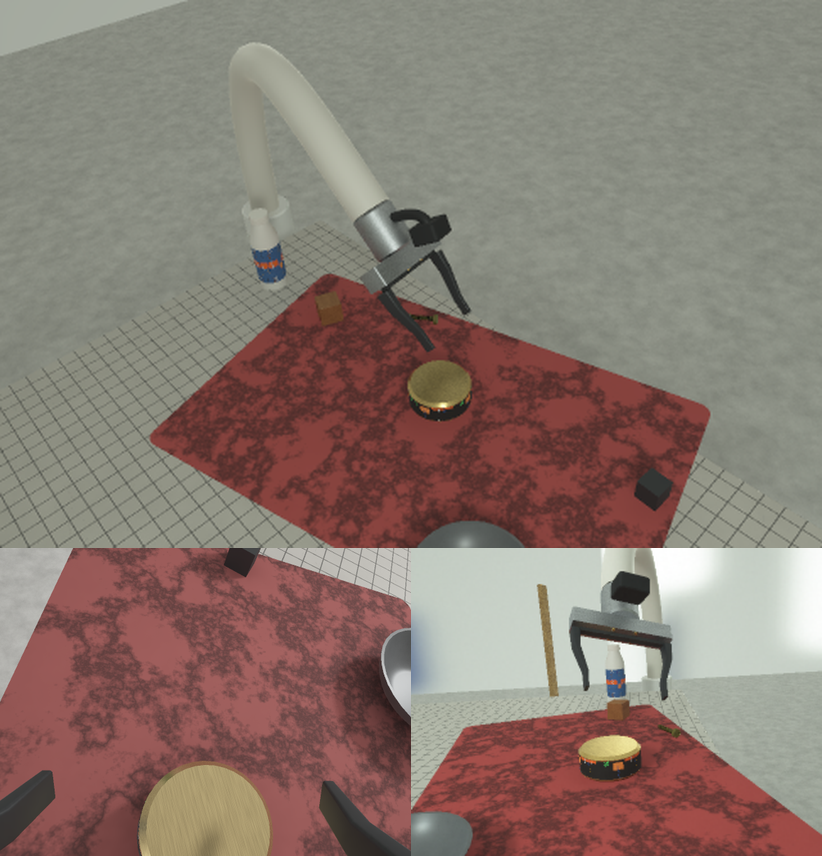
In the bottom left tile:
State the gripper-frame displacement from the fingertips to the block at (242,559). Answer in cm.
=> right 3.8 centimetres, up 13.3 centimetres and forward 25.4 centimetres
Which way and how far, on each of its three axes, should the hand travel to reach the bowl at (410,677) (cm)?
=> right 22.4 centimetres, up 1.1 centimetres and forward 23.2 centimetres
